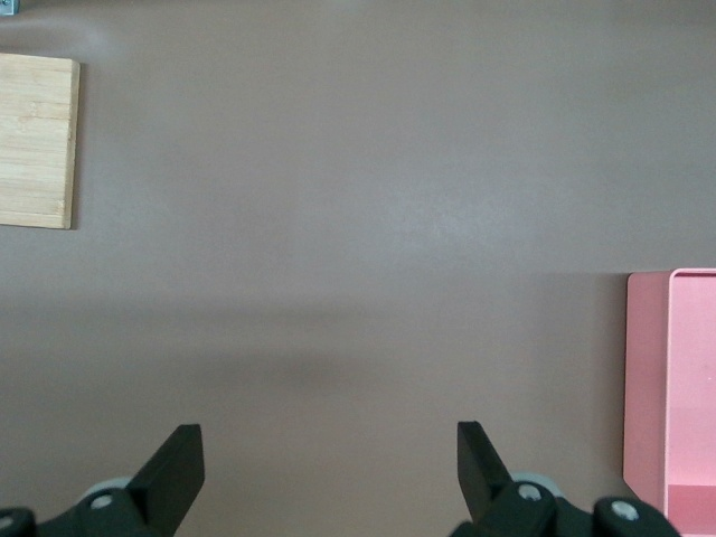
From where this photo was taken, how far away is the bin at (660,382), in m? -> 0.519 m
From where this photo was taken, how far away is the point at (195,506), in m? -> 0.628 m
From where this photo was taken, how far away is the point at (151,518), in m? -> 0.114 m
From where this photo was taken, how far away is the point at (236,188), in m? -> 0.616 m
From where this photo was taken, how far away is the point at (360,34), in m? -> 0.603 m
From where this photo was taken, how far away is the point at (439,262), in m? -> 0.610 m
